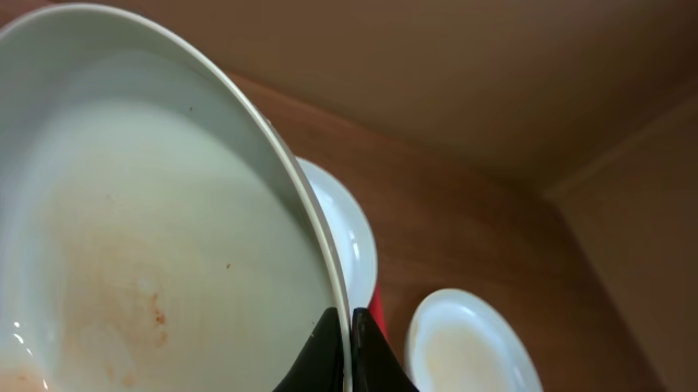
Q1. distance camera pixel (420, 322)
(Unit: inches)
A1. 14.9 in

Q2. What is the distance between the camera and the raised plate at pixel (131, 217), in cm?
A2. 12.5 cm

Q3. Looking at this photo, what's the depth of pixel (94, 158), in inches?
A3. 5.1 in

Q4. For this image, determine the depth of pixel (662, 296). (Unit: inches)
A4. 24.6 in

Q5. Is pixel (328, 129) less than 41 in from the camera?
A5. Yep

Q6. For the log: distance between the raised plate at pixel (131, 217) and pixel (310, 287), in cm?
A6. 7.3 cm

